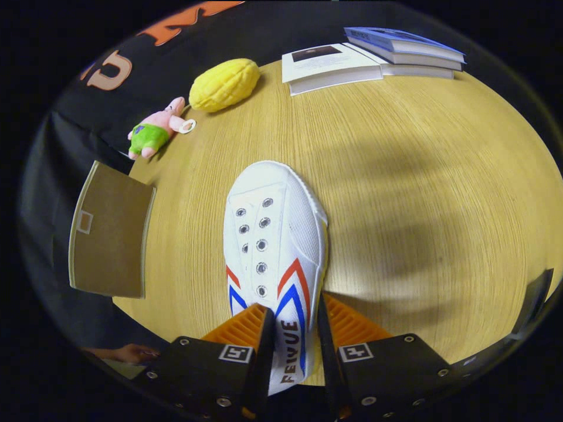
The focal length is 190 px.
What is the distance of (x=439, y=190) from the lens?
138 mm

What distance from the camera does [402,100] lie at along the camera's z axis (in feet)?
0.570

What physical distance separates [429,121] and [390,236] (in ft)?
0.561

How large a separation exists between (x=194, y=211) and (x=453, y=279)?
0.333m

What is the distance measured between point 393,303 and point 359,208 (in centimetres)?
10.7

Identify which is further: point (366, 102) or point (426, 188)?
point (366, 102)

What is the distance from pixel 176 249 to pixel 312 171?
23.7cm

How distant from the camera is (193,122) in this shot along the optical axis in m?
0.394

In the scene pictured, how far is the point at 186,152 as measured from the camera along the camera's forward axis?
1.180 feet

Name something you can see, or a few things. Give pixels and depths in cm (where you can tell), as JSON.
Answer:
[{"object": "yellow plush", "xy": [224, 85], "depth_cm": 28.5}, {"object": "round wooden table", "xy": [415, 176], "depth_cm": 15.3}, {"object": "pink plush toy", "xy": [157, 129], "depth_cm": 39.9}, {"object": "white shoe", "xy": [273, 234]}]

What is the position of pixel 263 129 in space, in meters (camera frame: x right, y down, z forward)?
(-0.029, -0.141, 0.266)

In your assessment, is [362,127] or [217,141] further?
[217,141]

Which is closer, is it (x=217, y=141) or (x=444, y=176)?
(x=444, y=176)

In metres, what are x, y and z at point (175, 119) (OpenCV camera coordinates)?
(-0.303, -0.295, 0.419)

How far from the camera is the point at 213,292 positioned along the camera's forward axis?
20.4cm

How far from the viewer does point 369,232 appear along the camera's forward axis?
0.158m

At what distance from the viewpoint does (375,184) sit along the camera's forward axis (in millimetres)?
170

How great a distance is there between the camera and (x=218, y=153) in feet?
0.972
